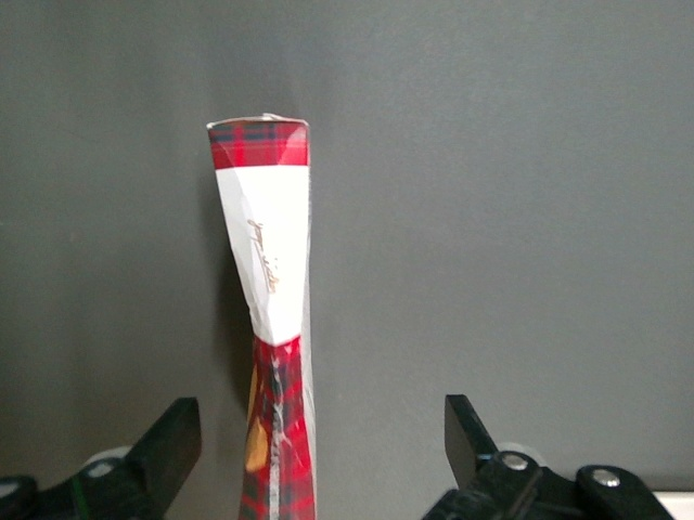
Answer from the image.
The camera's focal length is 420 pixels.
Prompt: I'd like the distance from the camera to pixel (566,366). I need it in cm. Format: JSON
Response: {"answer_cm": 31.2}

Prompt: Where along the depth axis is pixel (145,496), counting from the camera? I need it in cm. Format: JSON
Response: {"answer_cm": 8.7}

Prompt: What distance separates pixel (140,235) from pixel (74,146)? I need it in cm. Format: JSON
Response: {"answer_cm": 6.5}

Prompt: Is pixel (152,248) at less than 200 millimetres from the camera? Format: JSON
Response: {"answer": false}

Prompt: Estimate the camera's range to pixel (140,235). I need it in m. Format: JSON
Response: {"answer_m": 0.270}

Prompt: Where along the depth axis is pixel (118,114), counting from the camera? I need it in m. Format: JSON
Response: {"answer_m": 0.255}

